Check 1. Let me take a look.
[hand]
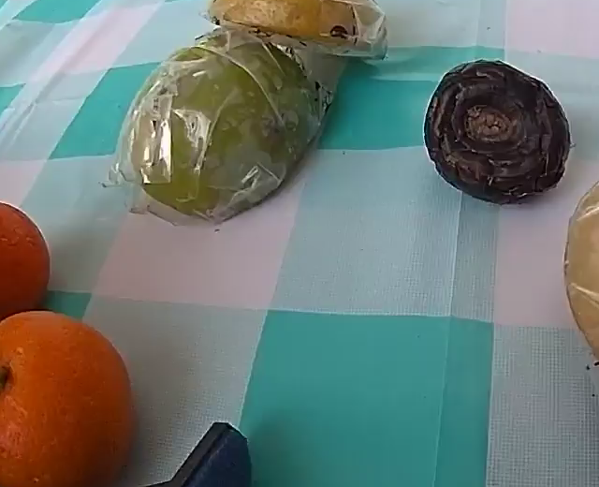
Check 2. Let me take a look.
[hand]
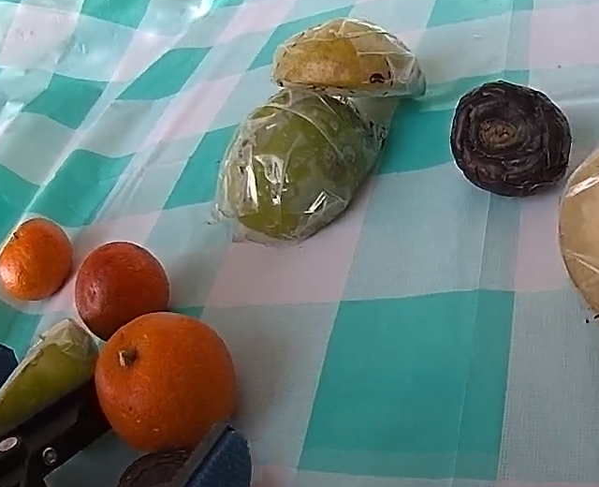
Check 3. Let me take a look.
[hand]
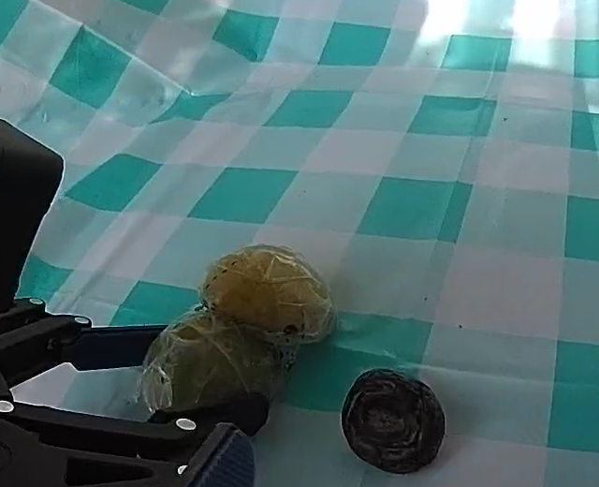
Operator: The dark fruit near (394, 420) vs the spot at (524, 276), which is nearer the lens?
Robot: dark fruit near (394, 420)
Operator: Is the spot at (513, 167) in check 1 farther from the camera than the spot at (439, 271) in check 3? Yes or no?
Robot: No.
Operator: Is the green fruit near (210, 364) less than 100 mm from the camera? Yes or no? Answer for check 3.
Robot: No.
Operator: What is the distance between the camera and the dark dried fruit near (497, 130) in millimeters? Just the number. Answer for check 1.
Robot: 138
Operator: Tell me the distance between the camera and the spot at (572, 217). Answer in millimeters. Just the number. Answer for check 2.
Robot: 111
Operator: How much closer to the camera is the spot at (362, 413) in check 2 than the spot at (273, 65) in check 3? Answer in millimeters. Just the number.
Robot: 376
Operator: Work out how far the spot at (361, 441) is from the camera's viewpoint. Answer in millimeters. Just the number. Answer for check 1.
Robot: 119
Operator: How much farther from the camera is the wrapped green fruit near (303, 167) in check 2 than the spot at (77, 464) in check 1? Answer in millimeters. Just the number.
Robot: 93
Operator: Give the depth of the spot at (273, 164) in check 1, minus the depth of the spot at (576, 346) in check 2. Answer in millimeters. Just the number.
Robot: 29
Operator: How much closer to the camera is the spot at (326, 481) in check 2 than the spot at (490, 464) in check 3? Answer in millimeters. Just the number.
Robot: 53
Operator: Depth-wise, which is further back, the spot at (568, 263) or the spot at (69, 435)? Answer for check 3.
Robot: spot at (568, 263)
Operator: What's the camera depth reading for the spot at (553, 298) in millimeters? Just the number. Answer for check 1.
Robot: 128
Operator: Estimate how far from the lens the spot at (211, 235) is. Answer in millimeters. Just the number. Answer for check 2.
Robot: 242
